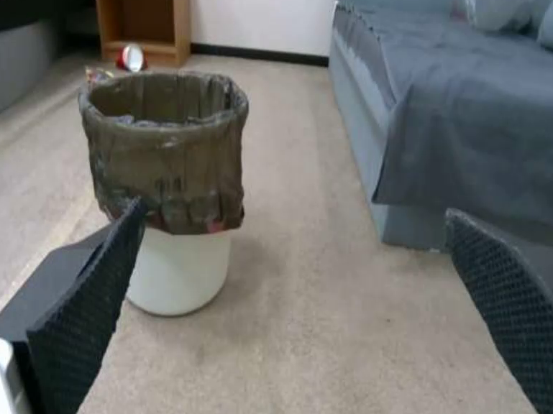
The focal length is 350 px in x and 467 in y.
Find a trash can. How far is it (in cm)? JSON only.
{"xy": [162, 130], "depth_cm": 45.4}
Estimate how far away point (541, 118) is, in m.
0.620
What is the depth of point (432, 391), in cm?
51.7
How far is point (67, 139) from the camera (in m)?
1.046
